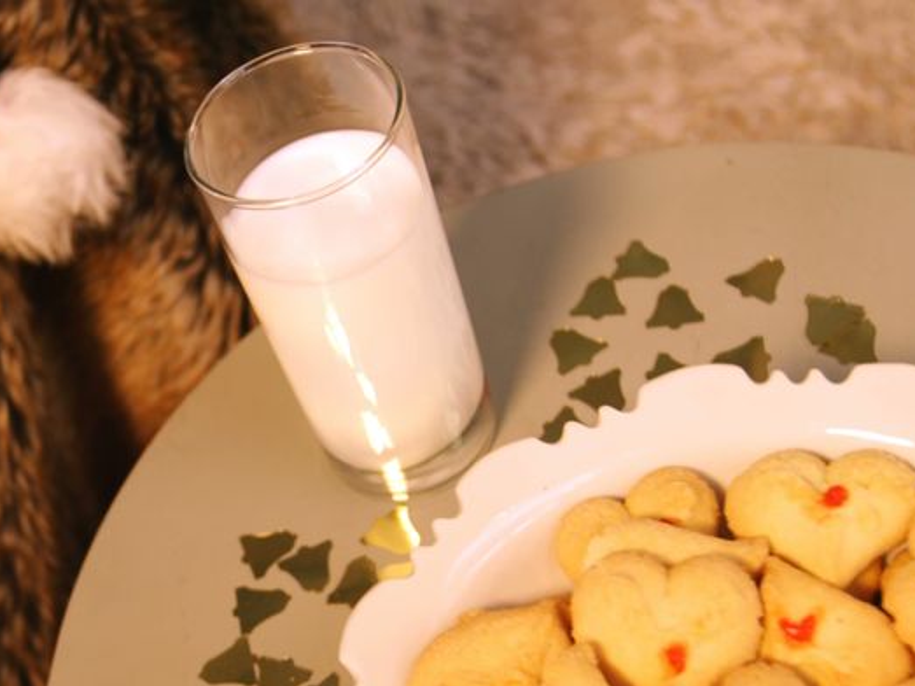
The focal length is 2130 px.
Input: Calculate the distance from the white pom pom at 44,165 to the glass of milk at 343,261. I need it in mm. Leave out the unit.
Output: 149
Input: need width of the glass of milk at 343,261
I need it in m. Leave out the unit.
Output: 0.055
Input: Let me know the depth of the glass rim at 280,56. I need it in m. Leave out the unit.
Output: 0.576
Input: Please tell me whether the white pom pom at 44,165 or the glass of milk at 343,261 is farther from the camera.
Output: white pom pom
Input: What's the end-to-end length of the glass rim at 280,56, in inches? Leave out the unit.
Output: 2.4
